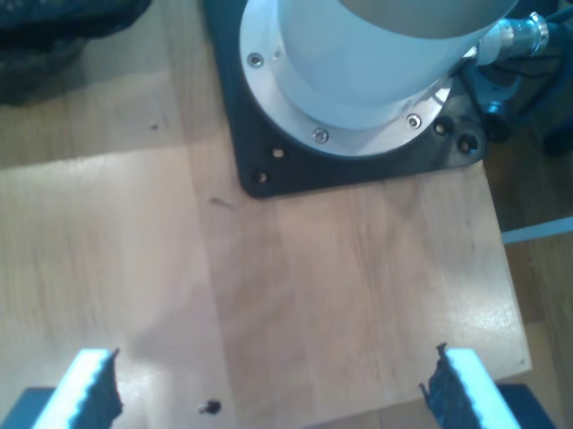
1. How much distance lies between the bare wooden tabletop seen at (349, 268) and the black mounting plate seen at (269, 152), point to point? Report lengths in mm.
roughly 79mm
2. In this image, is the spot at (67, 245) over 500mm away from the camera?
No.
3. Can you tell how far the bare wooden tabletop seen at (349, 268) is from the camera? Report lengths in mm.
305mm from the camera.
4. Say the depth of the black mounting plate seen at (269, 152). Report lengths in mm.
It's roughly 303mm from the lens.
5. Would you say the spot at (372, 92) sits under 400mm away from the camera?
Yes.
